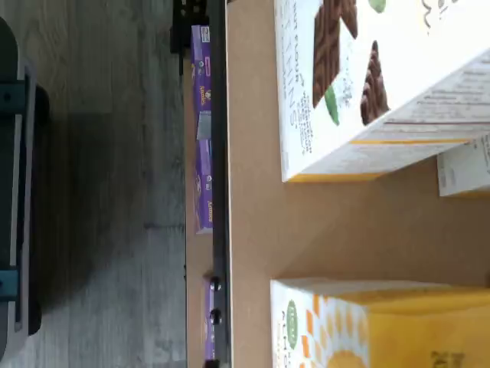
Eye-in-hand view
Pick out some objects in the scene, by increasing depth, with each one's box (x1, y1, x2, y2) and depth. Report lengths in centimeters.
yellow and white box: [275, 0, 490, 182]; 14.2 cm
yellow and white box: [437, 136, 490, 197]; 24.9 cm
purple box: [204, 280, 215, 360]; 68.2 cm
purple box: [194, 140, 213, 234]; 70.3 cm
purple box: [191, 25, 211, 140]; 72.5 cm

